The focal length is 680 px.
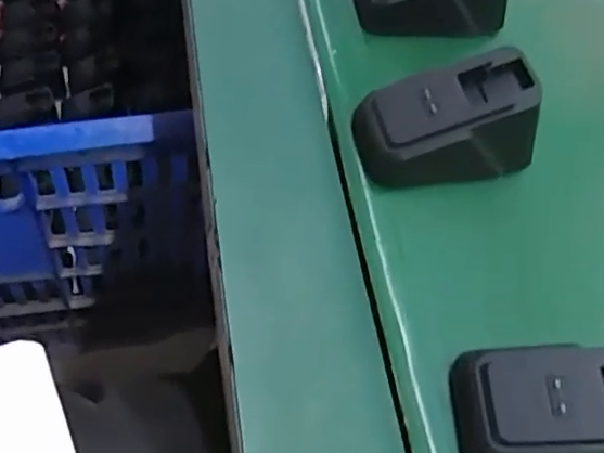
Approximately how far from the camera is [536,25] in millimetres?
1160

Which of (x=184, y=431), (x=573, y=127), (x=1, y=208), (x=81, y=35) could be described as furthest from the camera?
(x=573, y=127)

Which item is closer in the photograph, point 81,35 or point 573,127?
point 81,35

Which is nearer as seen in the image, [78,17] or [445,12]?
[445,12]

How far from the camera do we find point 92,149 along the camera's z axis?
1.252 ft

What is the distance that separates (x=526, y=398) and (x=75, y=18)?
0.657m

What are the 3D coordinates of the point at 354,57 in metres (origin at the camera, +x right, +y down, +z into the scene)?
(0.024, -0.079, 0.316)

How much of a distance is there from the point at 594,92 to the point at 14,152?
3.439 ft

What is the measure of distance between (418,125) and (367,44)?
0.221 ft

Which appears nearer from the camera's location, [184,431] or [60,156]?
[184,431]

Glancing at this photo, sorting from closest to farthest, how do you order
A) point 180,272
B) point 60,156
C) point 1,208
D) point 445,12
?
1. point 445,12
2. point 60,156
3. point 1,208
4. point 180,272

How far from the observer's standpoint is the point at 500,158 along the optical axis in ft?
0.915

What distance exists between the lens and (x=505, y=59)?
0.888ft

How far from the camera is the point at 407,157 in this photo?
10.65 inches

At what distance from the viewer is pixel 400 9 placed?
0.308 meters

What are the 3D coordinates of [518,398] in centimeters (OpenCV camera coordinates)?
(6.6, 5.2, 23.0)

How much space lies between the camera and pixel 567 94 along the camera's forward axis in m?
1.196

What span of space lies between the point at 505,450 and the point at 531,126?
117 mm

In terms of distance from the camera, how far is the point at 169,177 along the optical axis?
0.436 meters

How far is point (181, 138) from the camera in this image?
38.1cm

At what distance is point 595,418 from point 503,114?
0.353 ft

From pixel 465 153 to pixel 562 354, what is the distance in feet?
0.269

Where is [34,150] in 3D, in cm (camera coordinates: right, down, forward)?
(-14.9, -4.2, 36.2)
